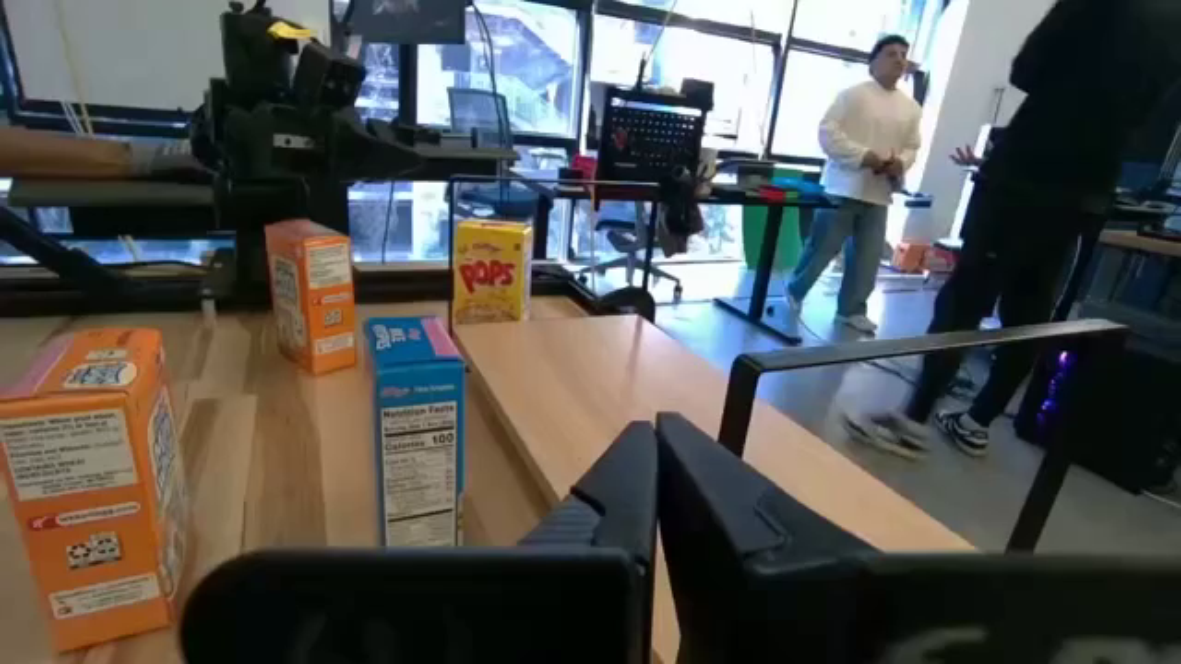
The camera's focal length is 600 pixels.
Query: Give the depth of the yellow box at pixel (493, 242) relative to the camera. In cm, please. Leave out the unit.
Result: 56.2
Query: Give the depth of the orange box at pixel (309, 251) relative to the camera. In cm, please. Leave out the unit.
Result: 49.2
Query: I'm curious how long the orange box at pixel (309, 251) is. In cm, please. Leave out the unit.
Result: 13.4
